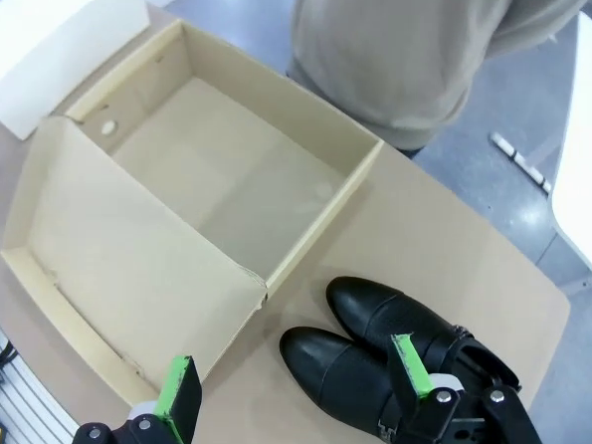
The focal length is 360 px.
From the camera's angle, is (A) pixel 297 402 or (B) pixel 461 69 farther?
(B) pixel 461 69

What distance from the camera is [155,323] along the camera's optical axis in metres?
0.375

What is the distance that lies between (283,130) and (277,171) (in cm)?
6.6

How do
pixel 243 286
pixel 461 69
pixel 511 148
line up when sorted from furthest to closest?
pixel 511 148 → pixel 461 69 → pixel 243 286

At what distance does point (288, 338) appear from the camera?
40.3 cm

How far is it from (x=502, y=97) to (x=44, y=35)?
2.140 m

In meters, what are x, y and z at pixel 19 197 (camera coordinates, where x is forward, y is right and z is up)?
(0.381, -0.366, 0.034)

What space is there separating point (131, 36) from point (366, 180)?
0.504m

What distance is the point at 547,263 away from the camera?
1.449 meters

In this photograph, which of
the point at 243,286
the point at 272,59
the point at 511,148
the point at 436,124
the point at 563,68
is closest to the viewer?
the point at 243,286

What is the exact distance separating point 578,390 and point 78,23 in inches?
87.56

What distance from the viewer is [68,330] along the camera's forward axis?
1.243 ft

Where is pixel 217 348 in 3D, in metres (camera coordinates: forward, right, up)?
(0.354, -0.081, -0.131)

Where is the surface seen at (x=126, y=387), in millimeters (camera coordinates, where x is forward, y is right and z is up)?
(366, -201, -196)

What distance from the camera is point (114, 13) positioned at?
0.490 meters

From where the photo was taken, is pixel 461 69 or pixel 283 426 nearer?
pixel 283 426

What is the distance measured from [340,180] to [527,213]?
1.481 metres

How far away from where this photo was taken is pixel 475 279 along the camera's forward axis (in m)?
0.479

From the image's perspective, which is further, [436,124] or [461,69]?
[436,124]

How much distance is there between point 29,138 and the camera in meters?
0.493

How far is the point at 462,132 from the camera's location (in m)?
1.651

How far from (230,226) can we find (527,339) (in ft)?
1.560

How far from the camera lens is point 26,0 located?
46.9 cm
